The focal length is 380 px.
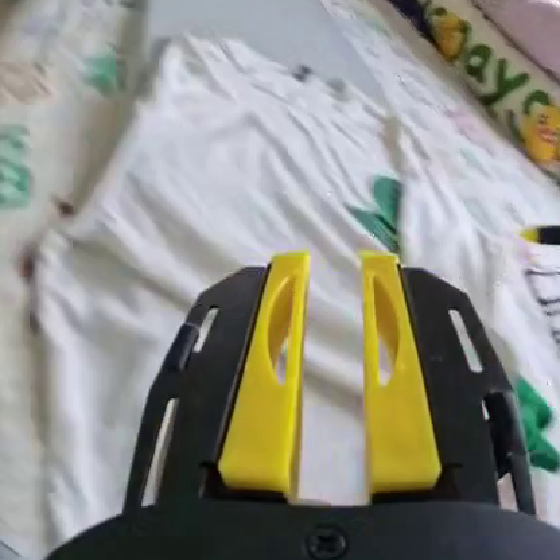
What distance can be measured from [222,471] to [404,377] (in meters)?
0.042

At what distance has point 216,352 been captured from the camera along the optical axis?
0.290 feet

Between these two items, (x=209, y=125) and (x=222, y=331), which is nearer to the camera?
(x=222, y=331)

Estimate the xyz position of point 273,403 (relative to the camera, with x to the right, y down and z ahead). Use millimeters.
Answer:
(-2, 25, 77)

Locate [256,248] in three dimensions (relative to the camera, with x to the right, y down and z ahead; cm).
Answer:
(-1.7, -2.3, 27.4)

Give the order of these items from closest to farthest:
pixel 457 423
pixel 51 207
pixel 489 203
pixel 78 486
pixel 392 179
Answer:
pixel 457 423
pixel 78 486
pixel 51 207
pixel 392 179
pixel 489 203

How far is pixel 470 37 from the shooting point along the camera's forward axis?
3.323 ft

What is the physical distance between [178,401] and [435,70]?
1167mm

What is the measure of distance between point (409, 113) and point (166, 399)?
26.35 inches

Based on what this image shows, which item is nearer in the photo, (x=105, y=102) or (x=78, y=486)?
(x=78, y=486)

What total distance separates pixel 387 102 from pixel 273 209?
0.370m

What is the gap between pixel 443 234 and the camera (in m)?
0.393

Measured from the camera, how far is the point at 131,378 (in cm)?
19.3

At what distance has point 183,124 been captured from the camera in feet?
0.993

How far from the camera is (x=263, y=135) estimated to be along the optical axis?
34.6 centimetres

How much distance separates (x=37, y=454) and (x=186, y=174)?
210 mm

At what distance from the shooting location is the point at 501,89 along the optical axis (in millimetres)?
962

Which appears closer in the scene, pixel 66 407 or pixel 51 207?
pixel 66 407

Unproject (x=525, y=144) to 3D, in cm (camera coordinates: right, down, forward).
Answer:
(77.8, -42.6, 98.5)

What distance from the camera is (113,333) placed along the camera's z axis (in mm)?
200

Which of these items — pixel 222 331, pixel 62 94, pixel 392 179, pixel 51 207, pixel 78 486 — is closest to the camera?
pixel 222 331

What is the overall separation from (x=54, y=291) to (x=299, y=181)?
8.86 inches

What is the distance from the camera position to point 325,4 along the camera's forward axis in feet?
2.523
